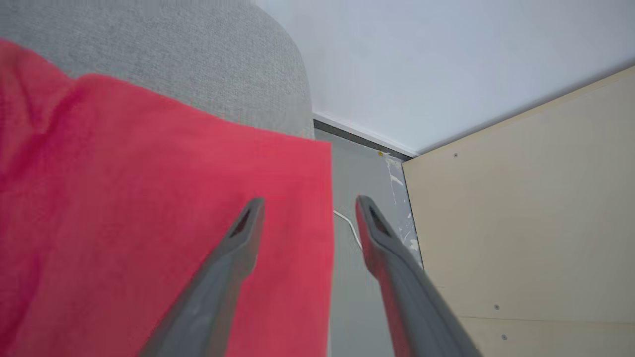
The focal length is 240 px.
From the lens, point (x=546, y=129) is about 0.586m away.
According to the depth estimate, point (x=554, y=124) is 0.574m from the camera.
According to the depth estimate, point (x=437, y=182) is 0.798m from the camera.
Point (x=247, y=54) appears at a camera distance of 0.242m.
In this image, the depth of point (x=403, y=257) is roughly 0.075m.
